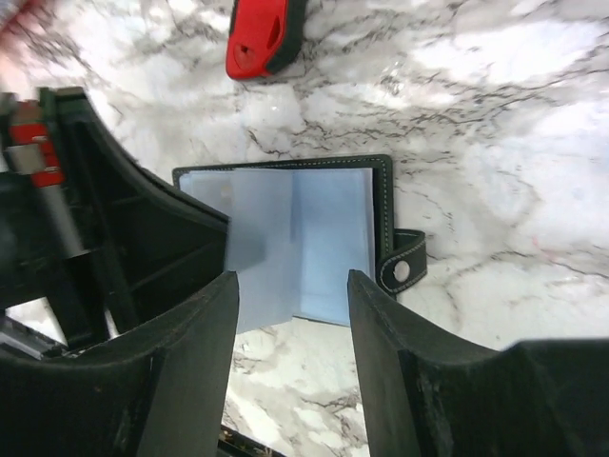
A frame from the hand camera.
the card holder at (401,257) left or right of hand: right
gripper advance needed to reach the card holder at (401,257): 2.3 cm
